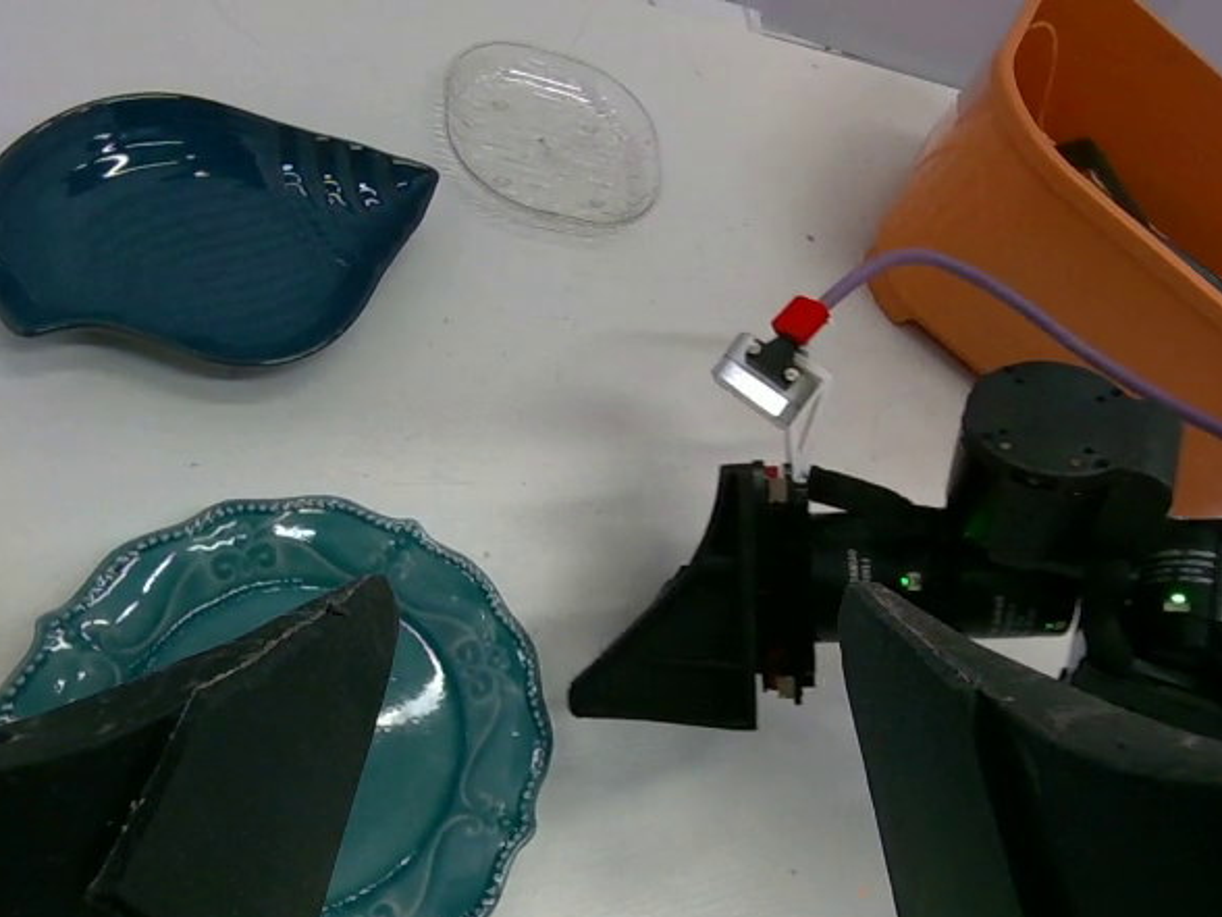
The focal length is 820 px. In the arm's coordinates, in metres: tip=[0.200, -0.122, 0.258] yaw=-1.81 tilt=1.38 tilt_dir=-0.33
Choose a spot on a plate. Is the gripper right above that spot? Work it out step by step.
Plate: at (427, 774)
Where the gripper would land: (398, 783)
Gap right in the image ~ 0.011 m
Gap up in the image ~ 0.005 m
Image right, in the arm's axes = (cos(yaw), sin(yaw)) = (cos(-1.81), sin(-1.81)) = (-0.237, -0.972)
Image up, in the arm's axes = (-sin(yaw), cos(yaw)) = (0.972, -0.237)
Move = gap right * image right + gap up * image up = 0.011 * (-0.237, -0.972) + 0.005 * (0.972, -0.237) = (0.002, -0.012) m
New position = tip + move = (0.200, -0.122) + (0.002, -0.012) = (0.202, -0.134) m
Distance to move = sqrt(0.002**2 + (-0.012)**2) = 0.012 m
Lined up (within 0.02 m)? 0.012 < 0.02, so yes
